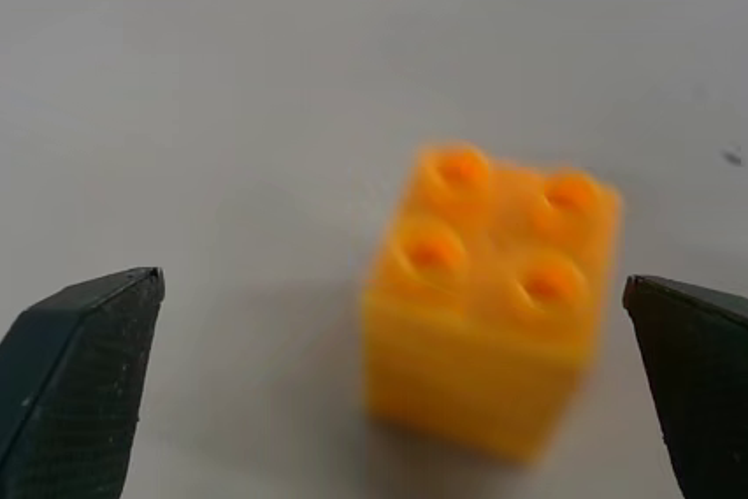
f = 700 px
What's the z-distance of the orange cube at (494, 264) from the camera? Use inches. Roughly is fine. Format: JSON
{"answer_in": 4}
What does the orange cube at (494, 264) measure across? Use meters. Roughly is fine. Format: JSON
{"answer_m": 0.03}
